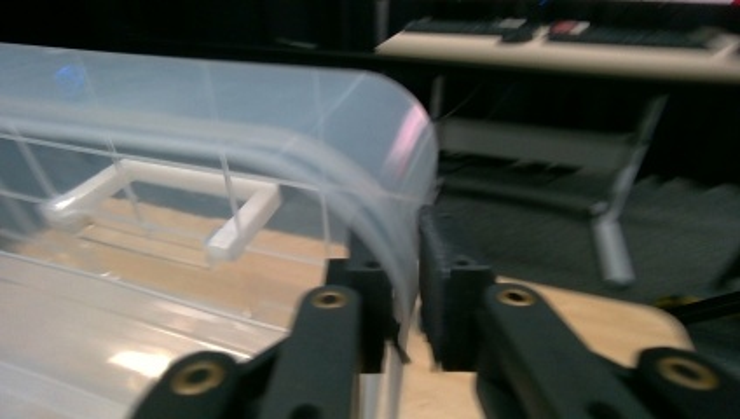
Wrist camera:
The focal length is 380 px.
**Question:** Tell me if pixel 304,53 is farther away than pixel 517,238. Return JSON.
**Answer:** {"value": false}

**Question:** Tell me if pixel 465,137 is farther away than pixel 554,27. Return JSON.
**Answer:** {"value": true}

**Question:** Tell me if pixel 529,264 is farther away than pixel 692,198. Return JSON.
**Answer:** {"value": false}

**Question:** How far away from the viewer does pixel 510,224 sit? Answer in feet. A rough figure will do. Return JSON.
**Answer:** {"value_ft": 5}

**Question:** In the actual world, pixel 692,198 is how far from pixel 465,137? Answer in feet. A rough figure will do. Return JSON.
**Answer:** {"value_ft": 4}

